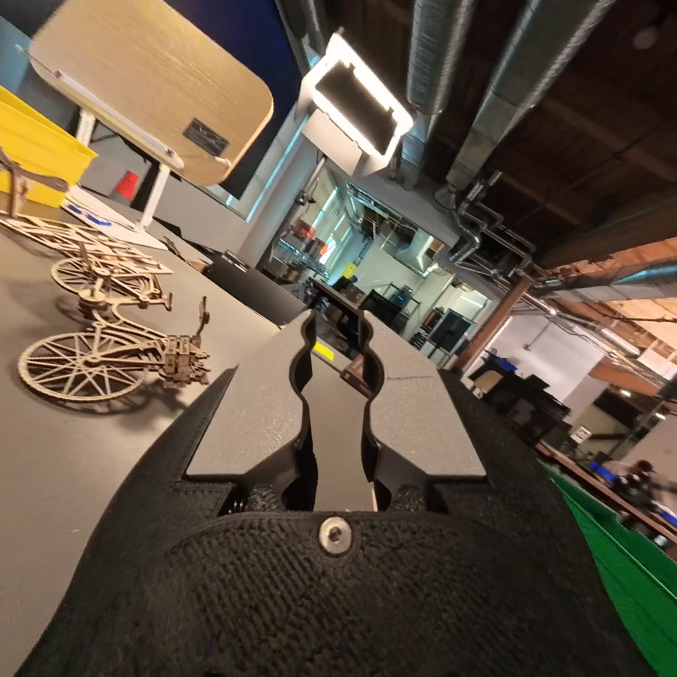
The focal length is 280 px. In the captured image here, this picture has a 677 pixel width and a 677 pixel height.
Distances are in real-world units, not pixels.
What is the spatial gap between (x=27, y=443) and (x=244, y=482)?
0.158 metres

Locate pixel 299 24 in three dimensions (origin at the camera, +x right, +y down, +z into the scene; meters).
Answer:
(-0.220, -1.769, 1.602)

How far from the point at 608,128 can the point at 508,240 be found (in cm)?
249.9

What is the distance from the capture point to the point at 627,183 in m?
3.075

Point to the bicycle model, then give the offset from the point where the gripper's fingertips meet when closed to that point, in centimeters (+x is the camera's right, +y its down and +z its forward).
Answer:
[109,348], offset (-17.1, 2.1, 6.0)

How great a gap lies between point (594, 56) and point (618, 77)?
26.7 cm

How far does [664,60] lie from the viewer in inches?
81.15

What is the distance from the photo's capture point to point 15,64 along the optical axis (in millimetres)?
1648

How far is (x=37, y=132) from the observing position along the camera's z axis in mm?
352

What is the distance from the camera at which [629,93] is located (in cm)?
236.5

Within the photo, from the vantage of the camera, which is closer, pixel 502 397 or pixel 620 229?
pixel 502 397

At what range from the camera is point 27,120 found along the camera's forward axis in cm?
33.6

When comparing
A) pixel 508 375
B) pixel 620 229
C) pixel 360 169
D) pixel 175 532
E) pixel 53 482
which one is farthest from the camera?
pixel 620 229

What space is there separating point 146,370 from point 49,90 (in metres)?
2.963

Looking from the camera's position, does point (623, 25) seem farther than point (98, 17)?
Yes

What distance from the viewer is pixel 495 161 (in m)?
3.616

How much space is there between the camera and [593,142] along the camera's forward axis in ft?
9.530

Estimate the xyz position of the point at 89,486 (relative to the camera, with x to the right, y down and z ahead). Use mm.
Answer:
(-125, 74, 142)

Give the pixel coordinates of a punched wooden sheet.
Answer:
(91, 238)
